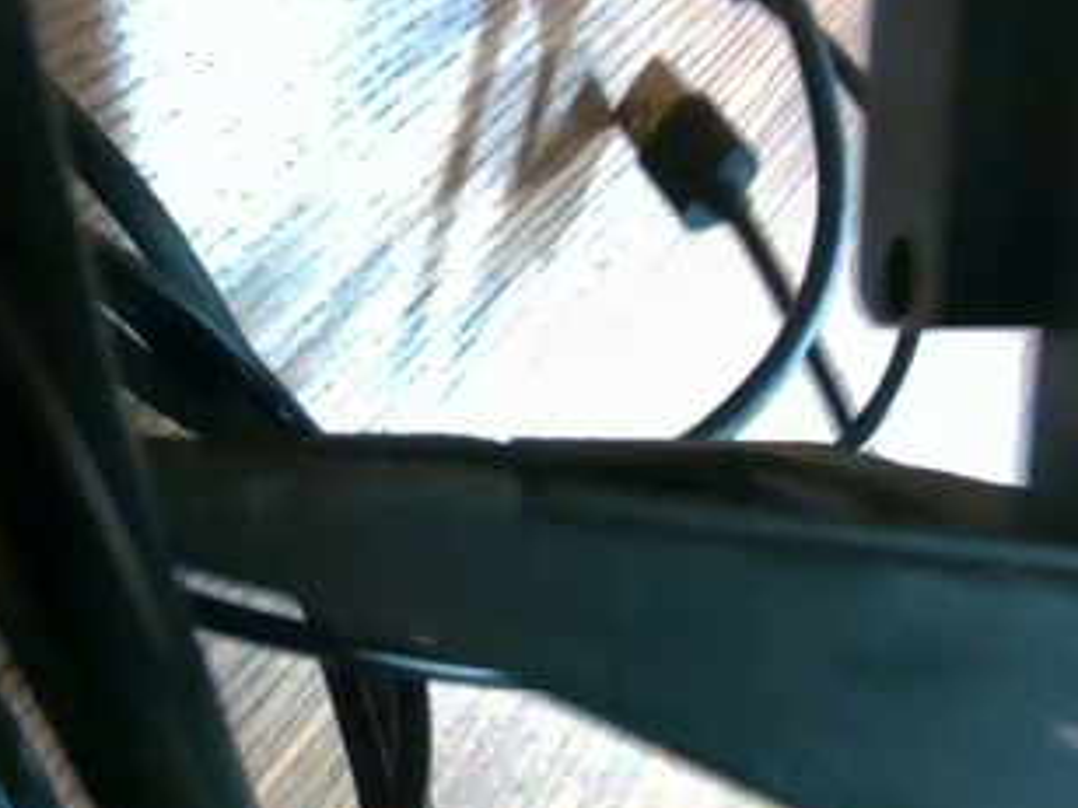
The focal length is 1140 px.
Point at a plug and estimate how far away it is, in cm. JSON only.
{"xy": [694, 152], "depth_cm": 18.7}
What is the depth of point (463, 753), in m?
0.165
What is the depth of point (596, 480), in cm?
6.4
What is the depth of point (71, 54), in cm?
10.9
